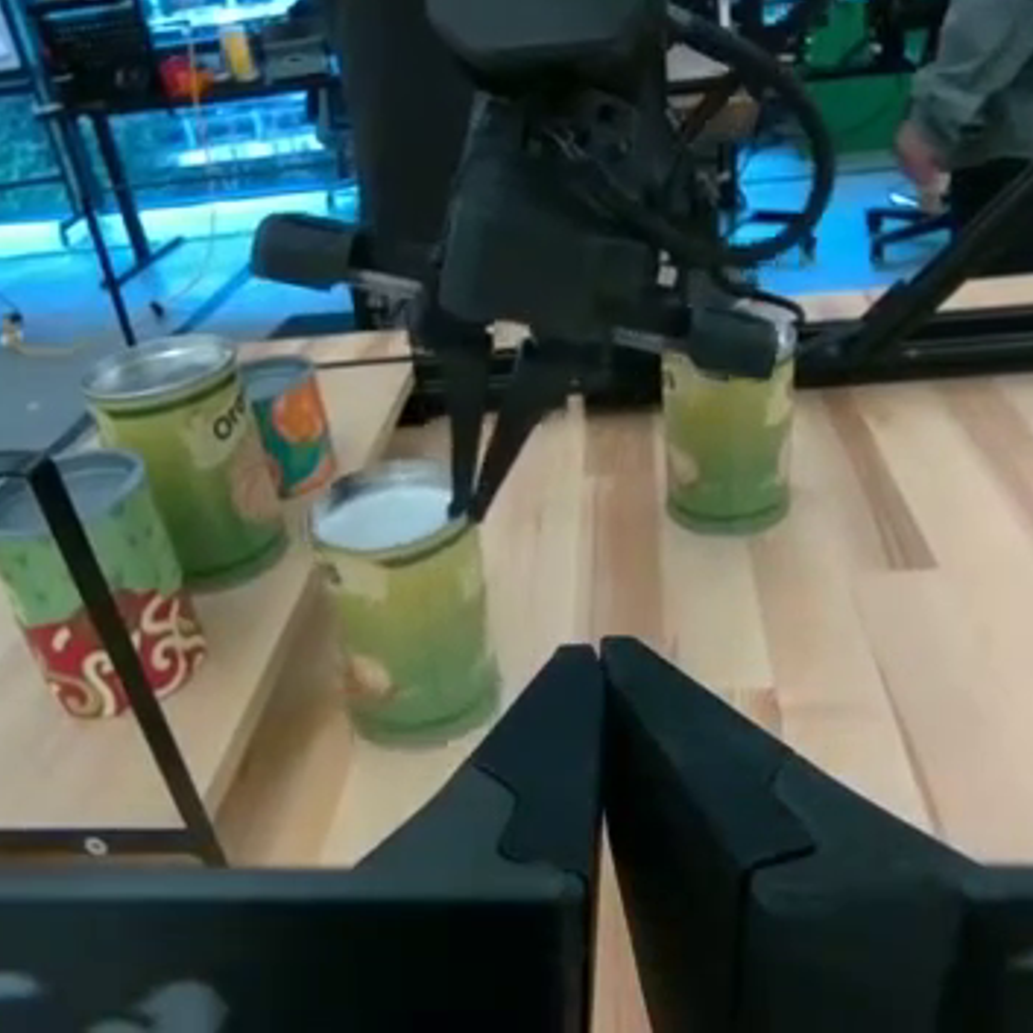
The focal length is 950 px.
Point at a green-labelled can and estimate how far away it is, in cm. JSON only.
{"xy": [402, 601], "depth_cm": 36.0}
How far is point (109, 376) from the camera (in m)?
0.41
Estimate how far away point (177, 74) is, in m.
3.38
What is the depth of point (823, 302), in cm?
75.2
